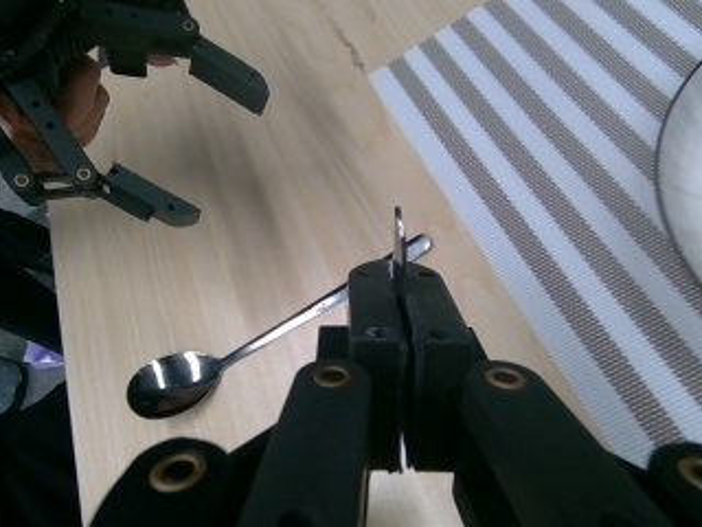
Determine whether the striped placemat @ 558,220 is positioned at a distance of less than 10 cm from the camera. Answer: No
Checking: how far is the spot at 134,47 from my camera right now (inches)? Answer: 8.6 in
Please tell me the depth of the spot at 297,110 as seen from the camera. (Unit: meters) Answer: 0.318 m
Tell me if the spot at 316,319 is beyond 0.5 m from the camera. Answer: No
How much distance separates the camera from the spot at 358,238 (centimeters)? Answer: 26.7 cm
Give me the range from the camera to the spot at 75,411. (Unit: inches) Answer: 11.5 in
